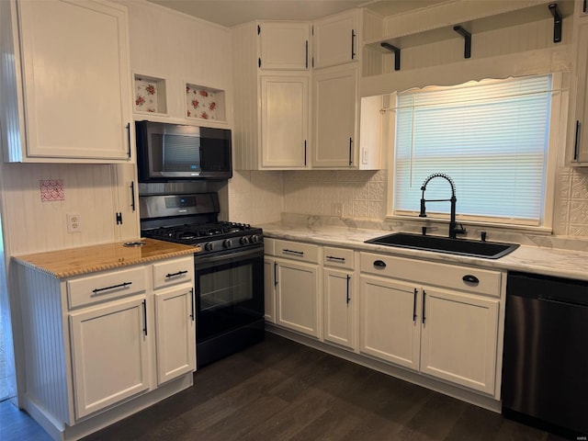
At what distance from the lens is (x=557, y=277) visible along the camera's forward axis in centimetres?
210

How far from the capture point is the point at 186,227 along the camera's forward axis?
128 inches

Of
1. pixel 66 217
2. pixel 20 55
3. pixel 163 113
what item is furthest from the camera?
pixel 163 113

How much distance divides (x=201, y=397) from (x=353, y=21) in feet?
9.15

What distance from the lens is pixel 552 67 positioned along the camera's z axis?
7.61ft

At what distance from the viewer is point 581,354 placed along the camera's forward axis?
207 cm

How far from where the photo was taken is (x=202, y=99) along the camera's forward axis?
3.47 m

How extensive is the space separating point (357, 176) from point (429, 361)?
160 cm

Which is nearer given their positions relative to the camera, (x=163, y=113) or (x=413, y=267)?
(x=413, y=267)

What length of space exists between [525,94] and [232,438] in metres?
2.68

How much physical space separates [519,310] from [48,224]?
2.69m

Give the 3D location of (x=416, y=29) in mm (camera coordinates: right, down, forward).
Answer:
(850, -1321, 2924)

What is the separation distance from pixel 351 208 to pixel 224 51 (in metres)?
1.68

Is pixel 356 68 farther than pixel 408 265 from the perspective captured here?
Yes

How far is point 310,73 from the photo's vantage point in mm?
3389

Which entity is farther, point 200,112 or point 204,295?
point 200,112

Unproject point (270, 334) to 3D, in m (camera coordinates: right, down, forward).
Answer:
(-0.20, 0.96, 3.54)

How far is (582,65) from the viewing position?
219 centimetres

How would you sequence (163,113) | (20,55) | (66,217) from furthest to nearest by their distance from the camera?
(163,113) > (66,217) > (20,55)

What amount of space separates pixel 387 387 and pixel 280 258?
1.22 meters

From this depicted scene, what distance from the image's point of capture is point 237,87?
3.53 meters

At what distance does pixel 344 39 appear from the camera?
125 inches

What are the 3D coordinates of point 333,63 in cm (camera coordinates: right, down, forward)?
(31, -121, 325)
